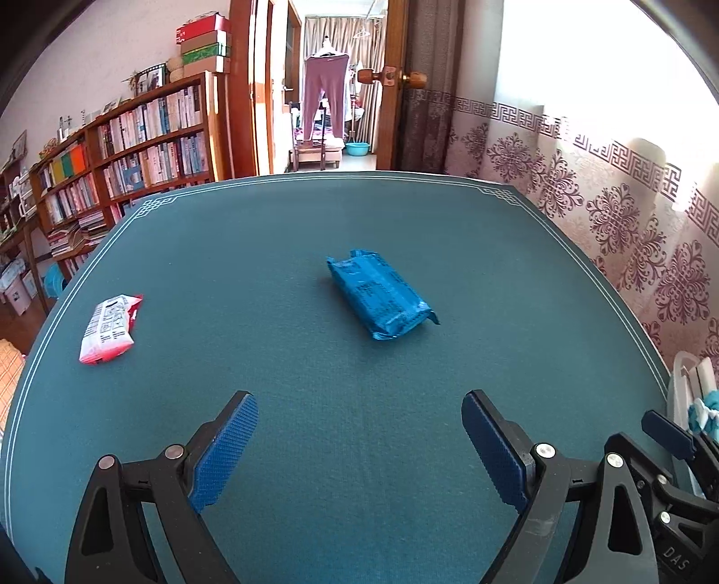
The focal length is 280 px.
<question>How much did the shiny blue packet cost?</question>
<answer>Can't tell from the photo</answer>
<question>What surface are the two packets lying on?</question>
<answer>A teal tabletop</answer>
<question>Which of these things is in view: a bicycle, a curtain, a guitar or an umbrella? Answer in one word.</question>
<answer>Curtain</answer>
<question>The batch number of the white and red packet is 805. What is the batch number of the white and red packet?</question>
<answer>805</answer>
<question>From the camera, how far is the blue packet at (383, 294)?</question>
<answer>The blue packet at (383, 294) lies at roughly 197 millimeters from the camera.</answer>
